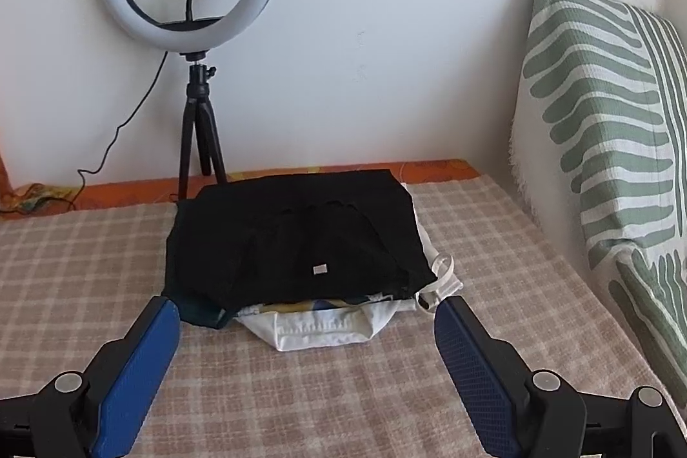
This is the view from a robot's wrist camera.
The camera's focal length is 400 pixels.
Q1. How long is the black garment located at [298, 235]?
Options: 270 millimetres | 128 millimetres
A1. 270 millimetres

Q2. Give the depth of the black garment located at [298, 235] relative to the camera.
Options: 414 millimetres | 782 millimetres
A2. 414 millimetres

